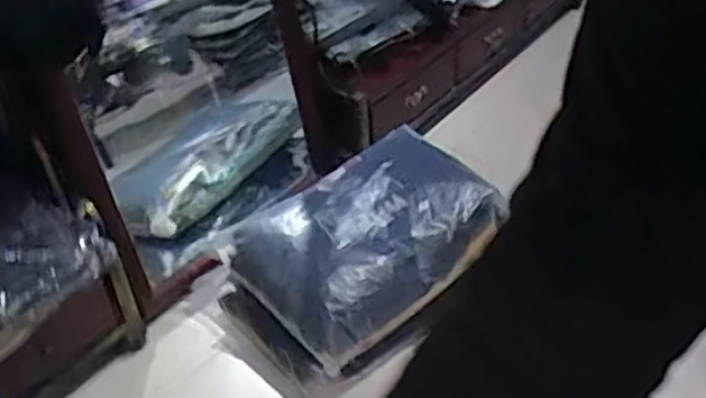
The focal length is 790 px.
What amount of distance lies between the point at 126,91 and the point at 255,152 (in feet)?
3.201

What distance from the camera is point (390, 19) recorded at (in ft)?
6.250

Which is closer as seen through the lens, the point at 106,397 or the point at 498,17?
the point at 106,397

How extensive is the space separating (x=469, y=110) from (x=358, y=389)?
37.29 inches

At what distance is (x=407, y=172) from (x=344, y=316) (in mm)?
341

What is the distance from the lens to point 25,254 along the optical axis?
129.1 cm

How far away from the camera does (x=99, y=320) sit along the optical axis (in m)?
1.436

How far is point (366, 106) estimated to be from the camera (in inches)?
70.02

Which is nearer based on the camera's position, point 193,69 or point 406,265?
point 406,265

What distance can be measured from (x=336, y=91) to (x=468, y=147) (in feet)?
1.708

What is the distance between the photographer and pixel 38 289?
1286mm

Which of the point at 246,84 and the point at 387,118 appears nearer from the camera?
the point at 387,118

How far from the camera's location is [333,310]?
55.68 inches

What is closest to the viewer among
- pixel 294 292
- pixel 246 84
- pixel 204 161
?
pixel 294 292

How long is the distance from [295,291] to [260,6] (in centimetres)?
162.1

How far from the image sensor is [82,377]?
4.846ft

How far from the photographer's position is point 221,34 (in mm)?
2762

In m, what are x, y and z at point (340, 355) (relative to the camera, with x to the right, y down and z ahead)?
(-0.022, 0.275, 1.392)

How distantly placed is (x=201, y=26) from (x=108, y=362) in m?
1.469

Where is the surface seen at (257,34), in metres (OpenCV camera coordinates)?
(-0.340, -0.587, 2.831)

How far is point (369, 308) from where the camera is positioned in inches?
56.62

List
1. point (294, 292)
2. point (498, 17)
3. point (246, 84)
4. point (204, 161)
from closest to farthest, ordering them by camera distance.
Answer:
1. point (294, 292)
2. point (204, 161)
3. point (498, 17)
4. point (246, 84)

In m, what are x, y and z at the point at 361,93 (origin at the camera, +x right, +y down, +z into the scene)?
(0.020, -0.235, 1.776)
